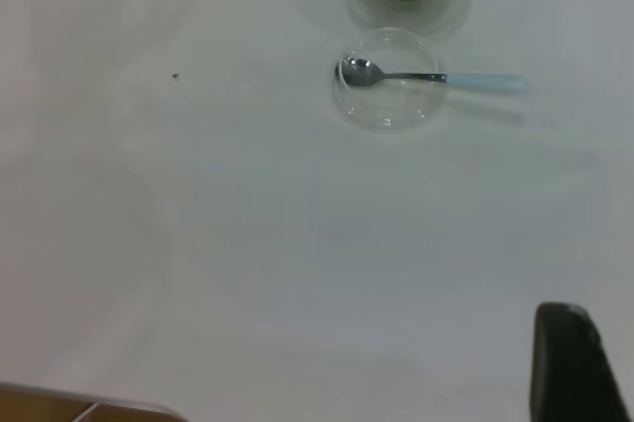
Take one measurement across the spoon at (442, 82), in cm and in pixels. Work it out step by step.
Actual span: about 14.0 cm
Endpoints: (334, 70), (522, 91)
Apparent span = sqrt((522 - 334)^2 + (91 - 70)^2) = 189 px
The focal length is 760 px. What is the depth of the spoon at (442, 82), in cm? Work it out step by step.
Depth = focal length * actual span / apparent span = 760 * 14.0 / 189 = 56.3 cm
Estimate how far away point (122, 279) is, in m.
0.486
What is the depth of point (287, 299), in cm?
47.8
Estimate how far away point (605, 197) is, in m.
0.513
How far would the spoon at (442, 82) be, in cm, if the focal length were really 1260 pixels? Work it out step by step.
Depth = focal length * actual span / apparent span = 1260 * 14.0 / 189 = 93.3 cm
